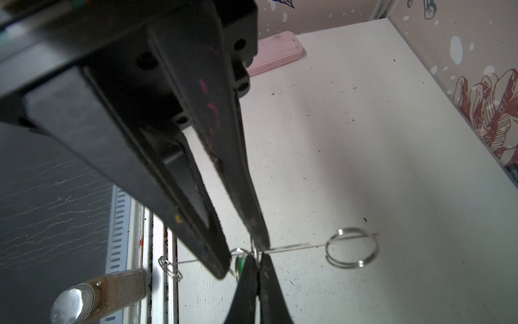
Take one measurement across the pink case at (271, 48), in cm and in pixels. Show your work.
True size ≈ 9.2 cm
Edges: (267, 37), (277, 66)
Size in pixels = √((277 - 267)² + (66 - 37)²) = 31 px
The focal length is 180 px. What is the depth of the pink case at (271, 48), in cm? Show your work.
Distance from the camera = focal length · true size / size in pixels = 180 · 9.2 / 31 = 53.4 cm
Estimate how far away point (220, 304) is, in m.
0.32
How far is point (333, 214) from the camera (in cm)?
37.2
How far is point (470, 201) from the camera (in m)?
0.37
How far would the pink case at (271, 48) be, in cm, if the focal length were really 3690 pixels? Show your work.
Distance from the camera = focal length · true size / size in pixels = 3690 · 9.2 / 31 = 1095.1 cm
